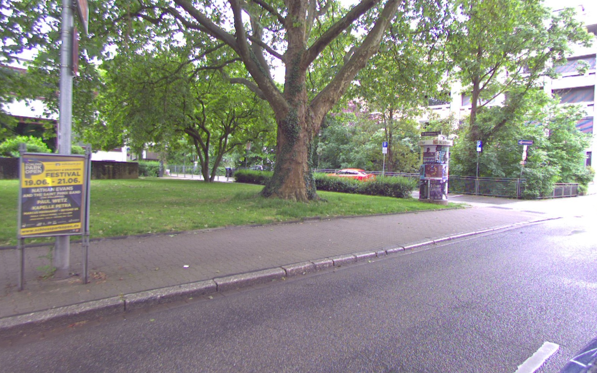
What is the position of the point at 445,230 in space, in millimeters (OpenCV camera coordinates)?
(3797, 1095, 9755)

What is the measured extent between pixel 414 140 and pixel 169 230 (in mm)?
33335

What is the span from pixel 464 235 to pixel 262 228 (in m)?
5.15

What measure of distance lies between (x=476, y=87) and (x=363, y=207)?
1851 centimetres

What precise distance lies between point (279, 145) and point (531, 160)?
20510 mm

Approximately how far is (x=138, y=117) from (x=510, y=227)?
1460 cm

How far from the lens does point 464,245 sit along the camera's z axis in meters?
8.43

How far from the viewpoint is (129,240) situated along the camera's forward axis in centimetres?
669

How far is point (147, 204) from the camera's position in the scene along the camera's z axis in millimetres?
10762

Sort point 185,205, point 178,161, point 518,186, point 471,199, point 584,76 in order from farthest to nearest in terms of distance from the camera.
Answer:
point 178,161
point 584,76
point 518,186
point 471,199
point 185,205

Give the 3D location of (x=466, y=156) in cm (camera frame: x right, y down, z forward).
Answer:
(1148, -201, 2581)

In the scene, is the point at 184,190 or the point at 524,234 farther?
the point at 184,190

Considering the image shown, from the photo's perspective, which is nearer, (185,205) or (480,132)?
(185,205)

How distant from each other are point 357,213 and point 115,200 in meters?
7.74

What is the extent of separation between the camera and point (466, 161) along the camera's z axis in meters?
26.3

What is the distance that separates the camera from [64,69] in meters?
4.43

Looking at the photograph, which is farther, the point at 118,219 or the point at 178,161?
the point at 178,161

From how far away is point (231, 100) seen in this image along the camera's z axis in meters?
25.2

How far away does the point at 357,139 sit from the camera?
32233 mm

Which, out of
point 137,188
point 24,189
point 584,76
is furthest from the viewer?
point 584,76

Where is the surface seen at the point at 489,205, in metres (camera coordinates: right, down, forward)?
(8.77, 0.86, 17.45)

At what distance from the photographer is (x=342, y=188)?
2316 centimetres

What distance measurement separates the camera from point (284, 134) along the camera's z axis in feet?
40.1
